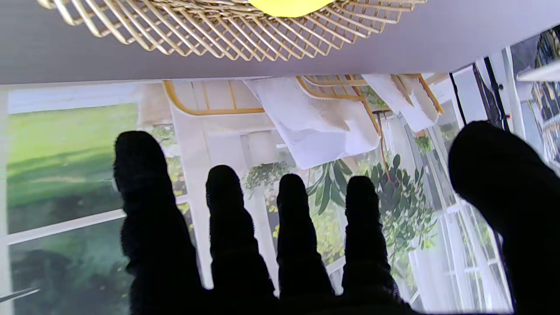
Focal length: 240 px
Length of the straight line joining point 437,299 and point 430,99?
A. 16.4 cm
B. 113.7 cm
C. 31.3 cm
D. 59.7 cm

D

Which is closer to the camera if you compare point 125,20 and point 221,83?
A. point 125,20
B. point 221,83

A

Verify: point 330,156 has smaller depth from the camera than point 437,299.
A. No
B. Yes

B

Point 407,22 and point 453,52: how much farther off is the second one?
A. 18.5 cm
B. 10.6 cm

A

